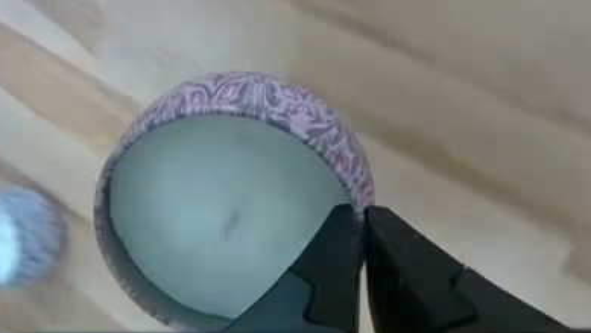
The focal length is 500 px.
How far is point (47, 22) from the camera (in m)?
0.328
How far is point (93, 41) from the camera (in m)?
0.314
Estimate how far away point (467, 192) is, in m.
0.230
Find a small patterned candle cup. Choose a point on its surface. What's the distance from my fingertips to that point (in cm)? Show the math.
Where the fingertips would meet: pixel (371, 235), depth ≈ 10.9 cm
Small patterned candle cup: pixel (233, 166), depth ≈ 11.0 cm
Forward = object depth − fingertip depth = 11.0 − 10.9 = 0.1 cm
Right of the fingertips ≈ -3.1 cm
Down from the fingertips ≈ -1.5 cm
Distance = √(forward² + right² + down²) = √(0.1² + (-3.1)² + (-1.5)²) = 3.4 cm
